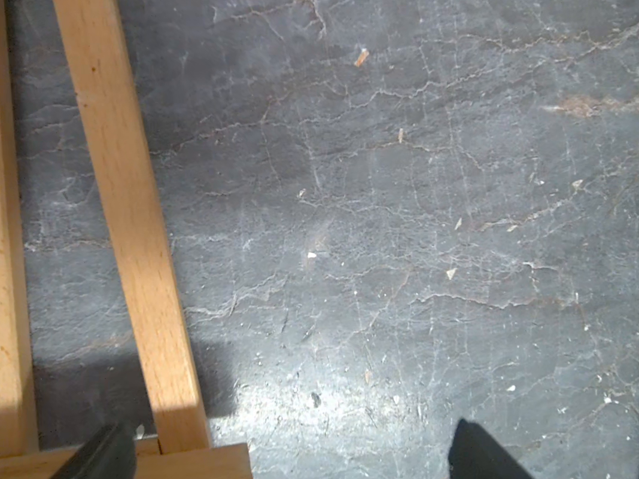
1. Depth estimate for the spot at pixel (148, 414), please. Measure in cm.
I'd say 17.6 cm.
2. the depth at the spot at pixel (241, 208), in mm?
Close to 177 mm.
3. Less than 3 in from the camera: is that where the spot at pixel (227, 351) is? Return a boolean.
false
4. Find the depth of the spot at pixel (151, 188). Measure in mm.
The depth is 140 mm.
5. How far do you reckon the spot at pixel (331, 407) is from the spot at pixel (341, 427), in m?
My estimate is 0.012 m.
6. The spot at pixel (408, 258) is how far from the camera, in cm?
The camera is 20.6 cm from the spot at pixel (408, 258).
